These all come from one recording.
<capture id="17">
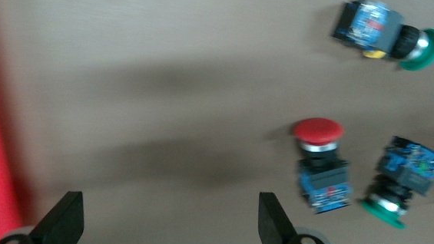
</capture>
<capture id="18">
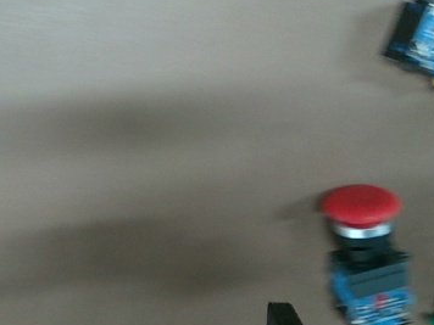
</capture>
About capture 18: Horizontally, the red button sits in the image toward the right.
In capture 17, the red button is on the right.
